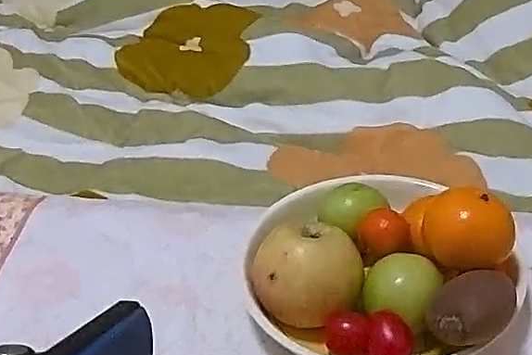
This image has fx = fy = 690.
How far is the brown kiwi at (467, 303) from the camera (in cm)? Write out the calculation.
Real span ≈ 4.3 cm
Opposite edges: (446, 282), (497, 333)
Span in the image = √((497 - 446)² + (333 - 282)²) = 72 px
Depth = focal length · real span / span in the image = 690 · 4.3 / 72 = 41.2 cm
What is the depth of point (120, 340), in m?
0.110
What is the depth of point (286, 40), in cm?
111.2
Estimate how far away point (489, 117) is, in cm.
98.8
